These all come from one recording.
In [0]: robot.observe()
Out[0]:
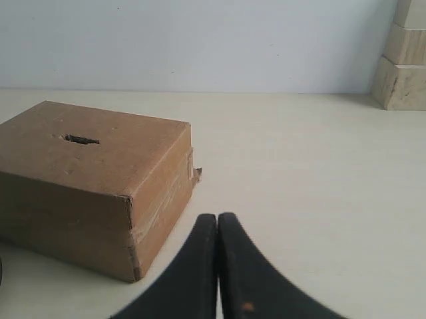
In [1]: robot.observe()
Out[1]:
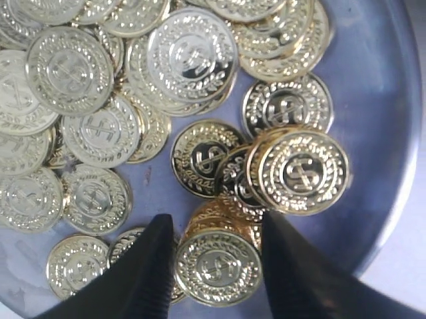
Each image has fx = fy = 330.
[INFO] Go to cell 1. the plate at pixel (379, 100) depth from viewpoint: 0.12 metres
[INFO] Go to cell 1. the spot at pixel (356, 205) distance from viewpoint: 0.13 metres
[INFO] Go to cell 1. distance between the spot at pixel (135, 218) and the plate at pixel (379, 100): 0.11 metres
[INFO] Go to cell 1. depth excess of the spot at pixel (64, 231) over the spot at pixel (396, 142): 0.03 metres
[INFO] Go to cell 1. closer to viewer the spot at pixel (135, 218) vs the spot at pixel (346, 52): the spot at pixel (346, 52)
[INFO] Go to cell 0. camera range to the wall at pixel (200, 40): 0.64 metres
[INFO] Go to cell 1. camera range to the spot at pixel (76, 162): 0.14 metres
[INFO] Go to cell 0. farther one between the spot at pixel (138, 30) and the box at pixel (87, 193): the spot at pixel (138, 30)
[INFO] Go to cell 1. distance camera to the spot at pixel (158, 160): 0.14 metres
